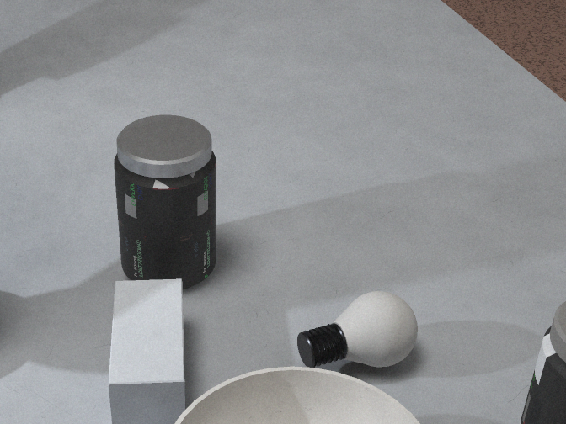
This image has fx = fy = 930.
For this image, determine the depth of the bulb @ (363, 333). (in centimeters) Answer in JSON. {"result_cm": 62.4}
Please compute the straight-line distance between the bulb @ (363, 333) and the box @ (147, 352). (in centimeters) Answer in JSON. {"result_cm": 14.3}
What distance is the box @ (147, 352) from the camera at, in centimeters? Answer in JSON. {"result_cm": 59.5}
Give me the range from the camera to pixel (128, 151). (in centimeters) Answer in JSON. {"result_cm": 64.9}
